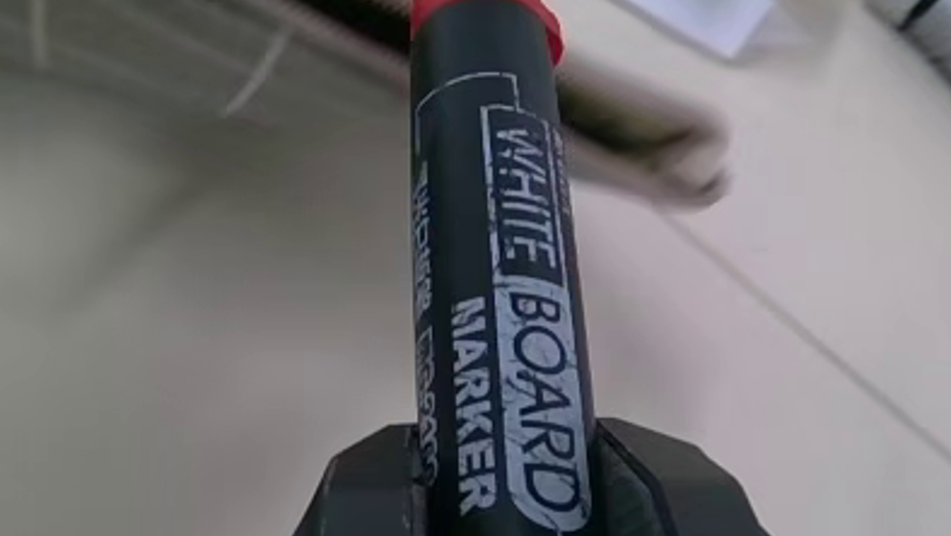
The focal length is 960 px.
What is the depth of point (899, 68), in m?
0.444
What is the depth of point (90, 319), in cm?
18.9
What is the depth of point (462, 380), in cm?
9.0
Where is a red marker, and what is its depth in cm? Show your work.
Position in the image: (493, 295)
Endpoints: (417, 365), (585, 354)
Size in the image = √((585 - 417)² + (365 - 354)²) = 168 px
Real size ≈ 1.6 cm
Depth = focal length · real size / size in the image = 960 · 1.6 / 168 = 9.1 cm
